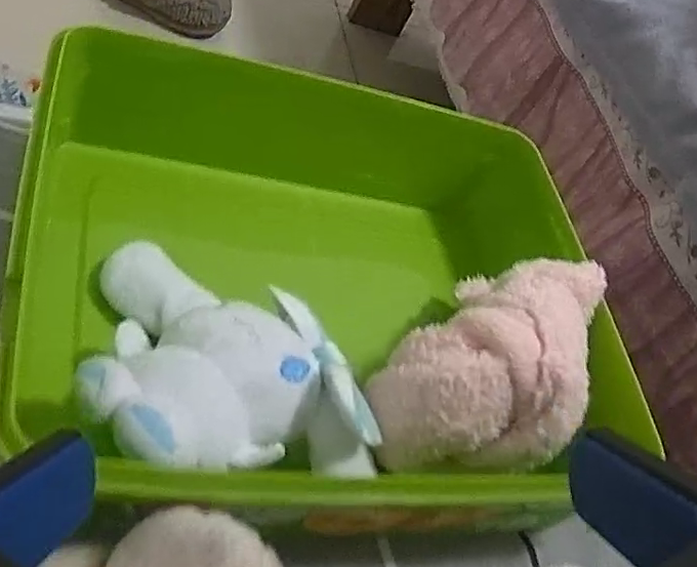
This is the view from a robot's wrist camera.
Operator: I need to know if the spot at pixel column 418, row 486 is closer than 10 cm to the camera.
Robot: nope
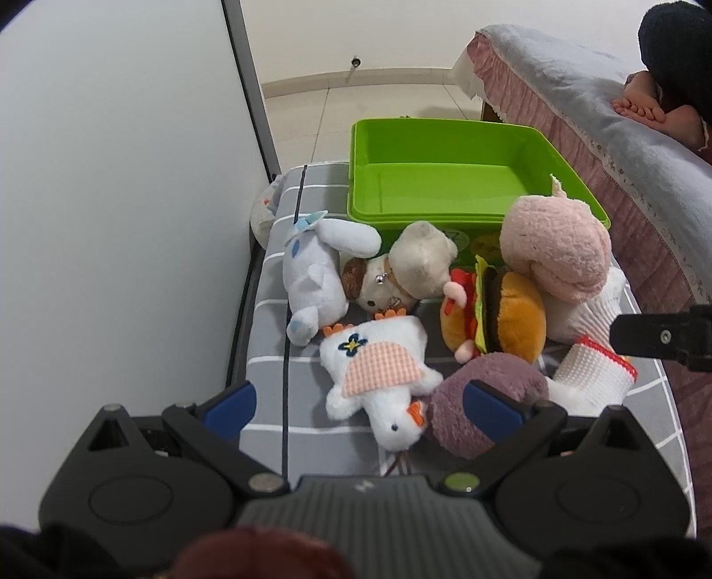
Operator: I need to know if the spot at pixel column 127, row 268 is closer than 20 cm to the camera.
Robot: nope
